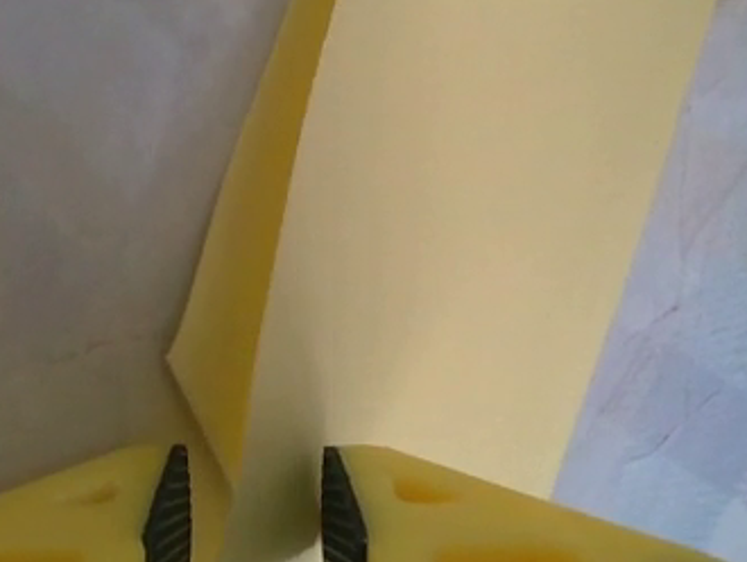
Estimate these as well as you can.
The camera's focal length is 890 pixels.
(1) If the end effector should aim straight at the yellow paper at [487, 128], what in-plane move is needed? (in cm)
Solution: Right: 3.0 centimeters, then up: 2.5 centimeters.
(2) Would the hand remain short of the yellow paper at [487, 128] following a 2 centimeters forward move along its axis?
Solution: Yes.
